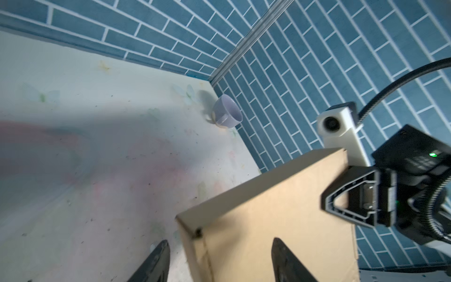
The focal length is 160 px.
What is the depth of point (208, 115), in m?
0.595
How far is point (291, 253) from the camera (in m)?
0.077
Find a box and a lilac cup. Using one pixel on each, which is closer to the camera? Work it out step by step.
Box: at (281, 220), depth ≈ 13.2 cm
Lilac cup: at (227, 114), depth ≈ 54.1 cm
Compare the depths: 13.2 < 54.1
Closer: box
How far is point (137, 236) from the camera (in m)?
0.261
